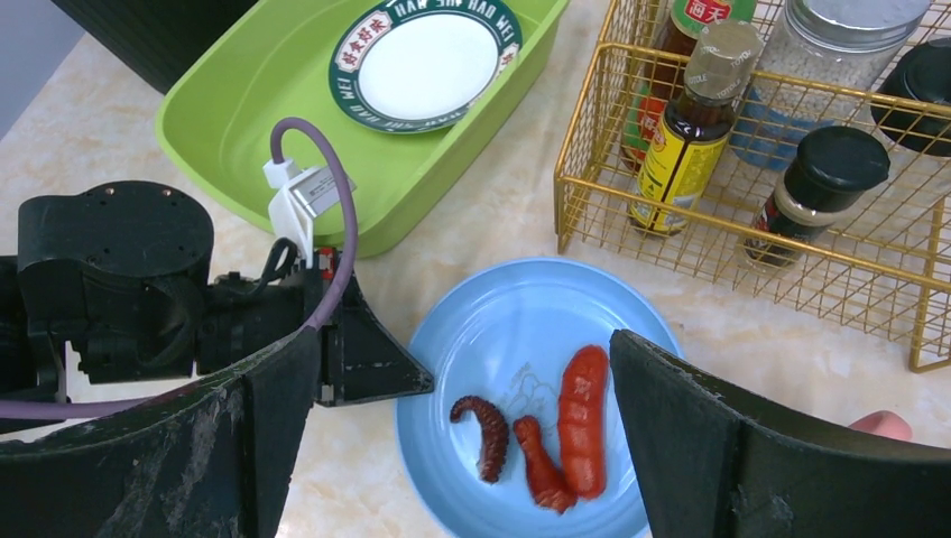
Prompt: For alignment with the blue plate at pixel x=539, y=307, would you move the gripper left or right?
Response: Right.

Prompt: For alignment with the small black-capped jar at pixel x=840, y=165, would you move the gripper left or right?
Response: Right.

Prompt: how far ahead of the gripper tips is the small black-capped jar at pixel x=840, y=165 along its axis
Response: About 11.5 cm.

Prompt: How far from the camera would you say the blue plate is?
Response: About 38.4 cm.

